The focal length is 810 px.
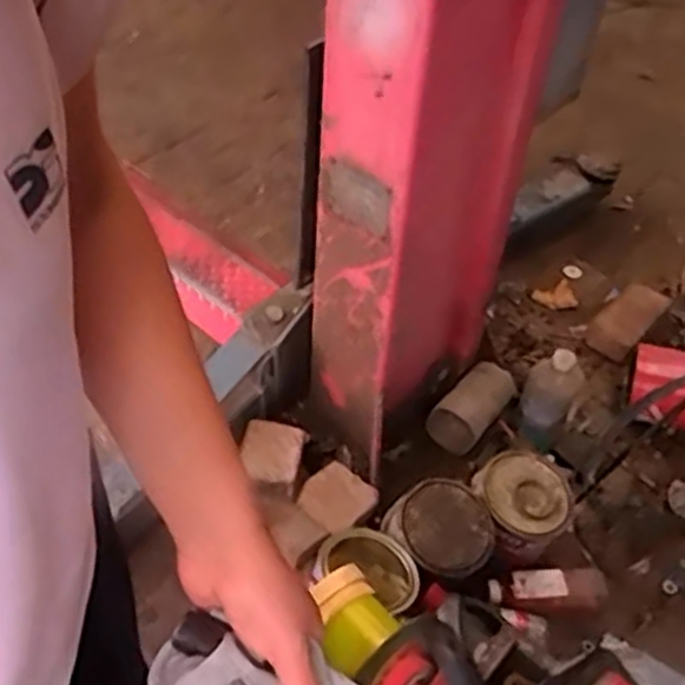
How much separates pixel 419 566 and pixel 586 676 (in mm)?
754

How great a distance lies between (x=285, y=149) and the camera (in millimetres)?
2354

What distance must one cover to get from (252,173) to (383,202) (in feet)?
4.227

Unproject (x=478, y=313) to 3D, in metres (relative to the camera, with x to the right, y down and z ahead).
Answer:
(0.248, -0.057, 1.526)

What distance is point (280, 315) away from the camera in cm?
153.7

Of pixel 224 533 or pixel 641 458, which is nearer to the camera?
pixel 224 533

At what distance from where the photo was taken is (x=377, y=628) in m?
0.667

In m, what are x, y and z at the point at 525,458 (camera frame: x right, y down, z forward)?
(0.312, 0.196, 1.455)

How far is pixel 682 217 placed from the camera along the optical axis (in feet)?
6.914

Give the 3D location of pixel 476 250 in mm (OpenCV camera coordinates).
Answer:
(223, -156, 1370)

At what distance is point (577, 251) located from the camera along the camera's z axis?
2.158 meters

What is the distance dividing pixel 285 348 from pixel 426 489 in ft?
1.282

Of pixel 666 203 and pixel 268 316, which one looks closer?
pixel 268 316

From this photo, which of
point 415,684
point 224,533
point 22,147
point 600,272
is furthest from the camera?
point 600,272

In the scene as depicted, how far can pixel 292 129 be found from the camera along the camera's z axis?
7.980ft

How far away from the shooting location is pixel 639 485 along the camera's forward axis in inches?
62.67

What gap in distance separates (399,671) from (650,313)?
143.8 centimetres

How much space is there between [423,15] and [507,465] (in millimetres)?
785

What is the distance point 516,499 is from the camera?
1399mm

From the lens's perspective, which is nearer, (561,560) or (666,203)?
(561,560)

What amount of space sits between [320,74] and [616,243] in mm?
1251

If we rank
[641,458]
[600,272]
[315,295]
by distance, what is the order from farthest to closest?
[600,272] → [641,458] → [315,295]

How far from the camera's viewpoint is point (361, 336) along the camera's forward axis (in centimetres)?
138.1
